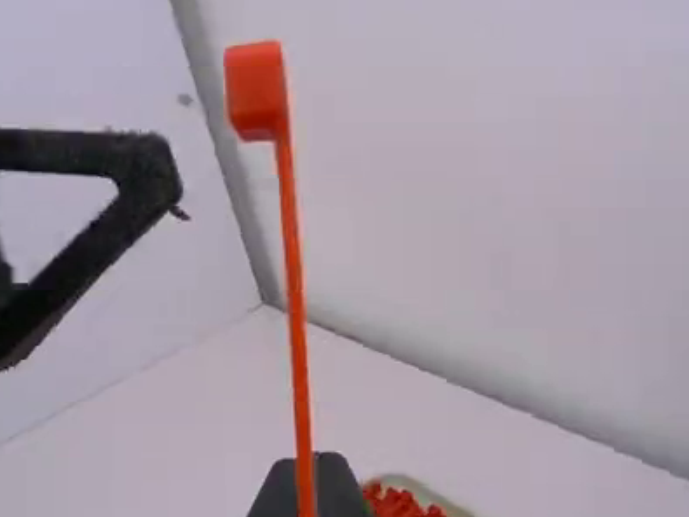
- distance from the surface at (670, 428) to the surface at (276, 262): 54 centimetres
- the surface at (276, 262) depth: 94 centimetres
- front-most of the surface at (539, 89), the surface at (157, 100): the surface at (539, 89)
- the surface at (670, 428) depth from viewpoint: 54 centimetres
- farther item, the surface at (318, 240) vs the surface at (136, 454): the surface at (318, 240)
